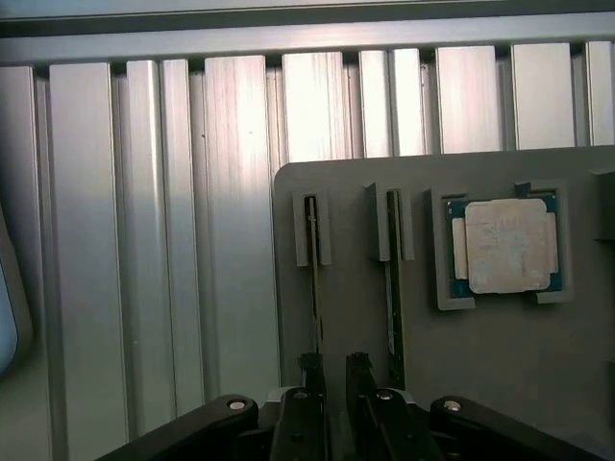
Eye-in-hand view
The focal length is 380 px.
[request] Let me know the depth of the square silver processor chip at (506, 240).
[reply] Approximately 17.4 cm.
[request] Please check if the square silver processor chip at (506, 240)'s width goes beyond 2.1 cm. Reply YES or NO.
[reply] YES
